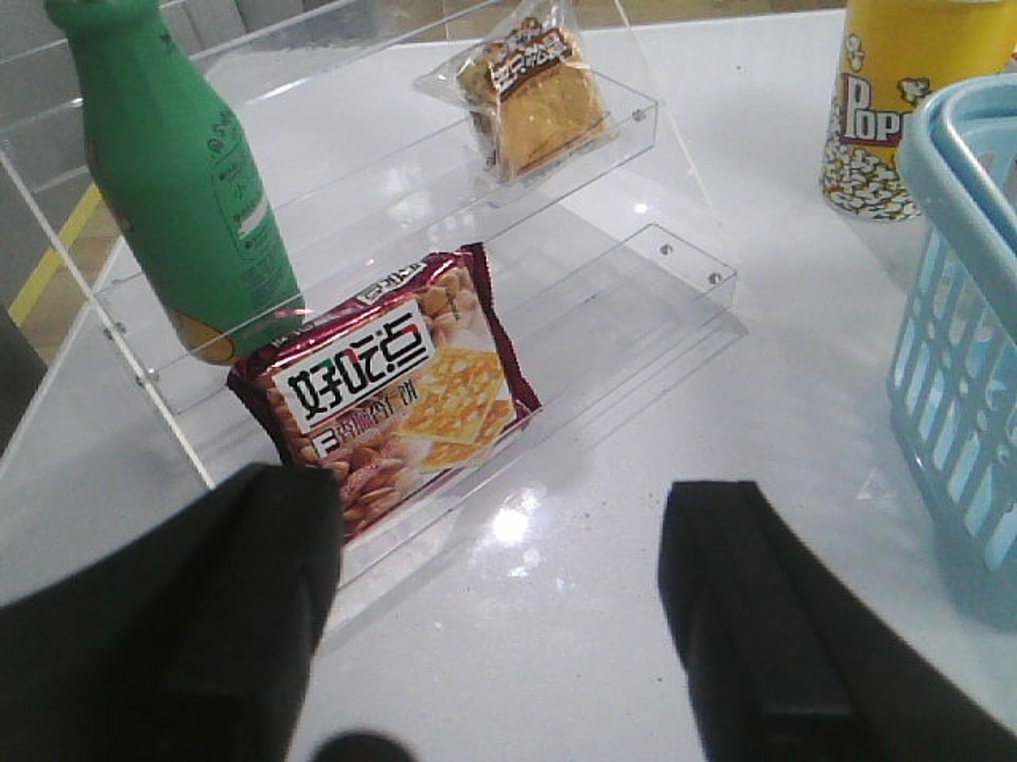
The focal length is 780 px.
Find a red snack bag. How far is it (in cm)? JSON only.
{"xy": [393, 392], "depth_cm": 39.6}
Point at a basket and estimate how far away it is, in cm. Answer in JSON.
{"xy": [951, 381], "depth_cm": 37.7}
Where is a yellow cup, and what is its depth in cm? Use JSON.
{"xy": [906, 48], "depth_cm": 49.1}
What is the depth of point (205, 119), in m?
0.324
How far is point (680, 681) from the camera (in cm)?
36.9
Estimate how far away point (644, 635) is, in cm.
38.8
